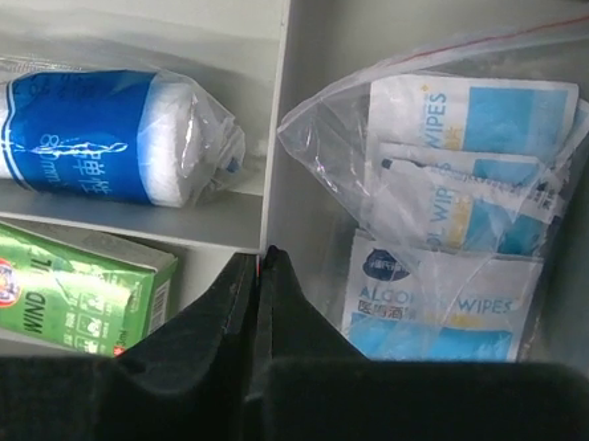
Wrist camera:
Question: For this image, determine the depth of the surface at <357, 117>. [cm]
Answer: 14.2 centimetres

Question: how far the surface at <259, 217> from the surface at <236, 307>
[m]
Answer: 0.055 metres

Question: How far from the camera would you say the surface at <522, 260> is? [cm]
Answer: 15.5 centimetres

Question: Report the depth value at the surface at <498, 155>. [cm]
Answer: 14.5 centimetres

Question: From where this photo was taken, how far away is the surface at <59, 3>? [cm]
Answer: 15.2 centimetres

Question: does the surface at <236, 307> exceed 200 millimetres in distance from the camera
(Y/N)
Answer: N

